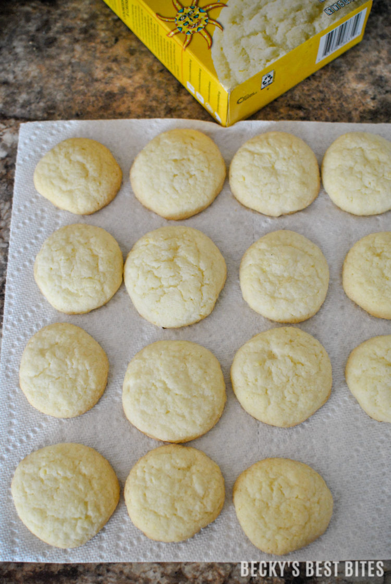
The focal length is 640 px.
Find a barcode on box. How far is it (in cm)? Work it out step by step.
Pixel: (341, 35)
Edge pixels: (316, 57), (366, 13)
Span in pixels = √((366 − 316)² + (57 − 13)²) = 67 px
True span ≈ 4.4 cm
Depth = focal length × true span / span in pixels = 640 × 4.4 / 67 = 42.0 cm
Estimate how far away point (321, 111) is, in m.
0.447
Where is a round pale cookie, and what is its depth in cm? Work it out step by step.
Pixel: (64, 493)
Edge pixels: (12, 495), (119, 492)
Span in pixels = √((119 − 12)² + (495 − 492)²) = 107 px
True span ≈ 5.9 cm
Depth = focal length × true span / span in pixels = 640 × 5.9 / 107 = 35.3 cm
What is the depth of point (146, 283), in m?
0.387
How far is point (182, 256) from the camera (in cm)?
38.9
